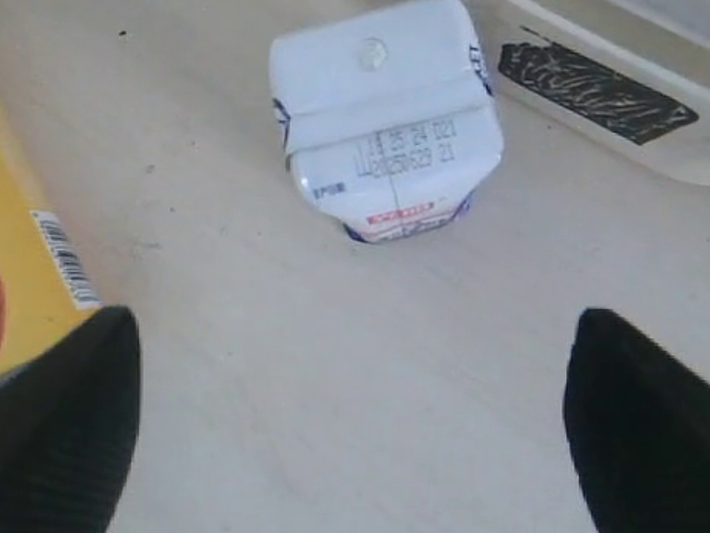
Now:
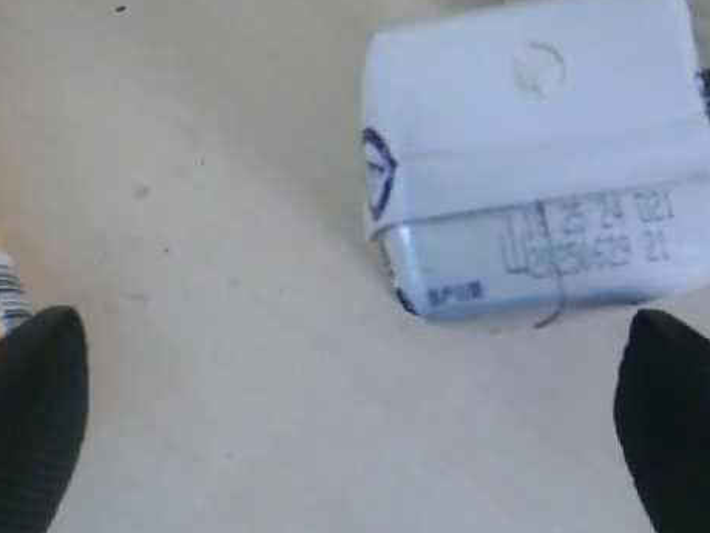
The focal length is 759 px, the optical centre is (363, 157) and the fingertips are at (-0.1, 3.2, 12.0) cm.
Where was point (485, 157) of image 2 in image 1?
[342, 108]
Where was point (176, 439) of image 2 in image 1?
[193, 344]
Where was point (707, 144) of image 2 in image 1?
[475, 89]
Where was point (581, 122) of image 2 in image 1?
[398, 83]
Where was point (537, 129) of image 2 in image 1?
[373, 89]
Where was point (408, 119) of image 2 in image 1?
[294, 91]
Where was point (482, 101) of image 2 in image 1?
[339, 75]
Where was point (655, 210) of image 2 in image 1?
[445, 131]
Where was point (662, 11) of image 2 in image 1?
[446, 13]
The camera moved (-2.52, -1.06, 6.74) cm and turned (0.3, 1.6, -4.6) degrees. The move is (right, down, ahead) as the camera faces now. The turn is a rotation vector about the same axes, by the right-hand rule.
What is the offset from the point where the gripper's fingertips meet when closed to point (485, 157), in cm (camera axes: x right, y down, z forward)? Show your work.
Same point in image 1: (342, 108)
Lens distortion: small
Without the rotation = (342, 108) rotated by (-0.3, -1.6, 4.6) degrees = (325, 110)
Shift in x = 325 - 485 = -160 px
Pixels from centre = 325 - 363 = -38 px
Depth = (focal length × move right - pixels from centre × move ahead) / shift = (759 × (-2.52) - (-38) × 6.74) / (-160) = (-1912.68 - (-256.12)) / (-160) = -1656.56 / (-160) = 10.4 cm
Right of the camera = (x - centre x) × depth / focal length = (485 - 363) × 10.4 / 759 = 1.7 cm
Down from the camera = (y - centre y) × depth / focal length = (157 - 157) × 10.4 / 759 = 0.0 cm
From the fingertips = (right, down, depth) - fingertips = (1.7, 0.0, 10.4) - (-0.1, 3.2, 12.0) = (1.8, -3.2, -1.6) cm
Between the fingers? no
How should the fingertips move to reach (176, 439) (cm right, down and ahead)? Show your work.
Same point in image 1: (193, 344)
Lens distortion: small
Without the rotation = (193, 344) rotated by (-0.3, -1.6, 4.6) degrees = (156, 334)
Shift in y = 334 - 439 = -105 px
Pixels from centre = 334 - 157 = 177 px
Depth = (focal length × move down - pixels from centre × move ahead) / shift = (759 × (-1.06) - 177 × 6.74) / (-105) = (-804.54 - 1192.98) / (-105) = -1997.52 / (-105) = 19.0 cm
Right of the camera = (x - centre x) × depth / focal length = (176 - 363) × 19.0 / 759 = -4.7 cm
Down from the camera = (y - centre y) × depth / focal length = (439 - 157) × 19.0 / 759 = 7.1 cm
From the fingertips = (right, down, depth) - fingertips = (-4.7, 7.1, 19.0) - (-0.1, 3.2, 12.0) = (-4.6, 3.9, 7.0) cm
Between the fingers? no
